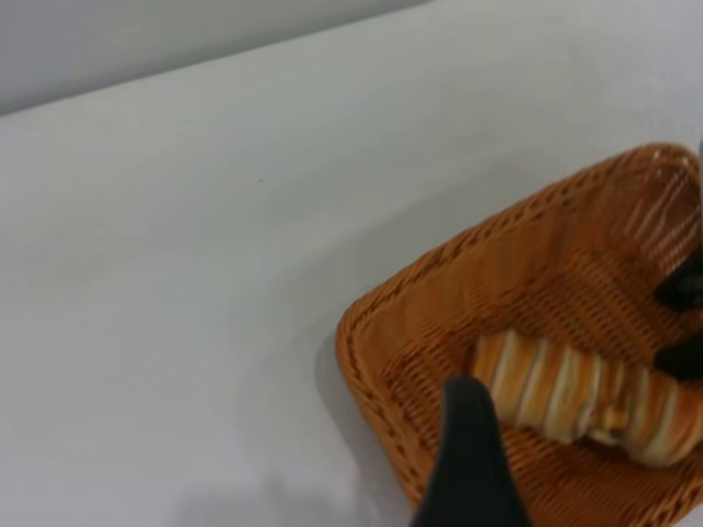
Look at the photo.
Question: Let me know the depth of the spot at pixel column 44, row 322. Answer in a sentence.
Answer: It's about 48.2 cm away.

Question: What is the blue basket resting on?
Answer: The basket is actually brown, and it rests on a white surface.

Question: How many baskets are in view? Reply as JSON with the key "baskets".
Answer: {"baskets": 1}

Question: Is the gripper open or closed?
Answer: It looks open.

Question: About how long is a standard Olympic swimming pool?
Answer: An Olympic swimming pool is 50 metres long.

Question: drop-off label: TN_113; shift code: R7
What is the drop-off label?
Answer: TN_113

